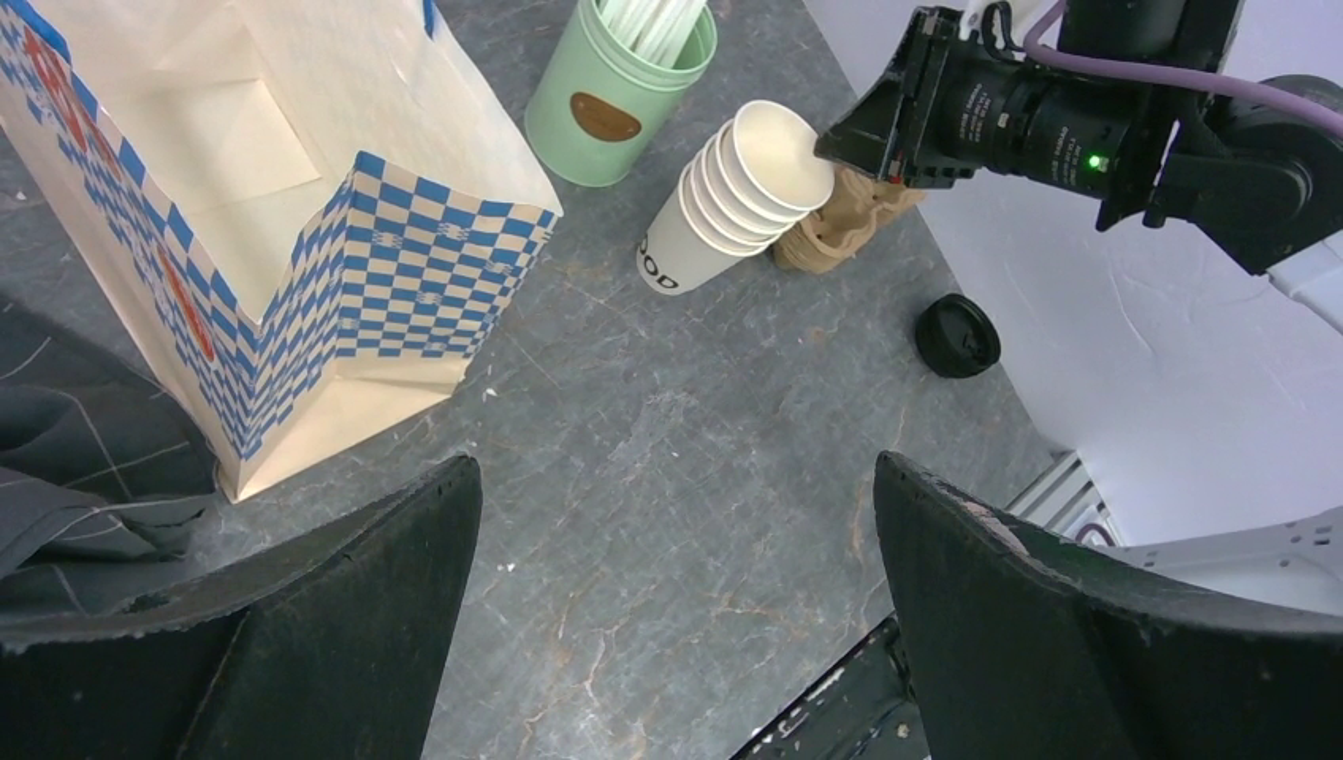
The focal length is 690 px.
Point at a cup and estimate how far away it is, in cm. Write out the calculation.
Position in the image: (608, 95)
Endpoints: (553, 54), (672, 111)
Size in the image = √((672 - 553)² + (111 - 54)²) = 132 px
True size ≈ 10.0 cm
Depth = focal length × true size / size in the image = 690 × 10.0 / 132 = 52.3 cm
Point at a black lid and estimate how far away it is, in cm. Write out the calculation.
Position in the image: (958, 344)
Endpoints: (933, 305), (978, 373)
Size in the image = √((978 - 933)² + (373 - 305)²) = 82 px
True size ≈ 8.8 cm
Depth = focal length × true size / size in the image = 690 × 8.8 / 82 = 74.0 cm
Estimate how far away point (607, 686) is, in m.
0.49
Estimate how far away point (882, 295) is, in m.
0.76
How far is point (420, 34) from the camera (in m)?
0.27
